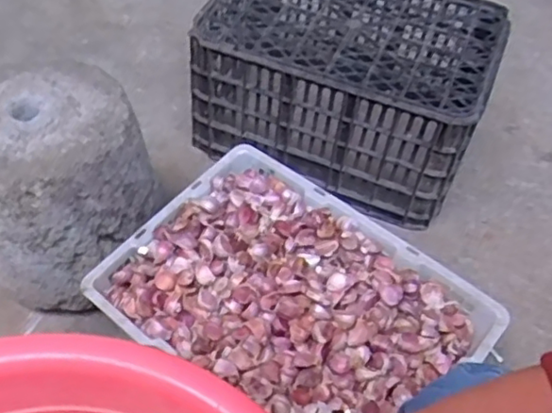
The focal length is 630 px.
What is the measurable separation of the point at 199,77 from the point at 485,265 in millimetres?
593

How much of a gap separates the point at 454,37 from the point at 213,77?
41.9 centimetres

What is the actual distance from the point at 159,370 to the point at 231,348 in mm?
316

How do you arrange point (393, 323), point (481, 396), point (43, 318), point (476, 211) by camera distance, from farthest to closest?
point (476, 211), point (43, 318), point (393, 323), point (481, 396)

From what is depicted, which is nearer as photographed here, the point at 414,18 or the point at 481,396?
the point at 481,396

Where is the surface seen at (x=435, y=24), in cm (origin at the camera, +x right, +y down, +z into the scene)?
(27.5, -31.6, 111.9)

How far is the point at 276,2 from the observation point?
3.672 ft

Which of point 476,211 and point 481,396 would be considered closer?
point 481,396

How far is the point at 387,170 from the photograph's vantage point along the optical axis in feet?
3.514

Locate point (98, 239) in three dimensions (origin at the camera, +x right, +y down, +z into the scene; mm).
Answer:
(-250, 46, 870)

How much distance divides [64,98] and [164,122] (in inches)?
16.49

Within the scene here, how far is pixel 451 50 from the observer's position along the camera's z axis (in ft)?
3.591

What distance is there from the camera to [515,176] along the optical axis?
50.04 inches

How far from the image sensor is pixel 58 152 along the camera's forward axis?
792mm

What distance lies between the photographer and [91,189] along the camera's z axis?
0.811 meters

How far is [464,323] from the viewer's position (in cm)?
89.2

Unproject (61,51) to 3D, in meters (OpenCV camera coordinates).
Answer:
(-0.469, -0.338, 1.366)

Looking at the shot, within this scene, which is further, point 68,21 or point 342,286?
point 68,21

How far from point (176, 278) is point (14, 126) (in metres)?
0.291

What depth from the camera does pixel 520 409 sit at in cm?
37.9

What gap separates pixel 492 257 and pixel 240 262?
19.68 inches

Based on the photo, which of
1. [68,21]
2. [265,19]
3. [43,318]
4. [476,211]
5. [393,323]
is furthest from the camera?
[68,21]

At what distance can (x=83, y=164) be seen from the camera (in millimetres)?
791
